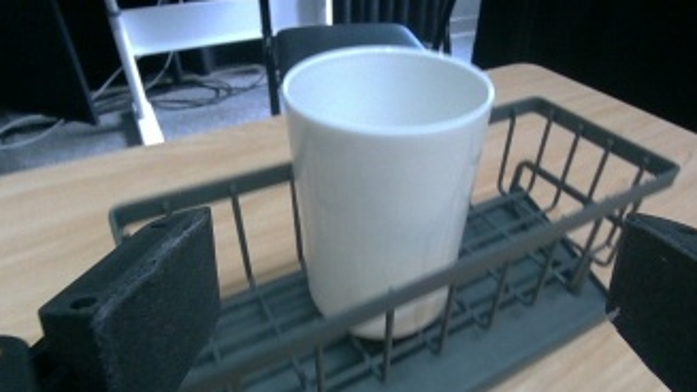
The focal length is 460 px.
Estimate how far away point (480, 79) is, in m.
0.17
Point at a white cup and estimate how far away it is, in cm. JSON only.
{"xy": [388, 107], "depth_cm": 19.5}
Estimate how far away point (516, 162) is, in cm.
40.6
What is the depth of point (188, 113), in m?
1.75
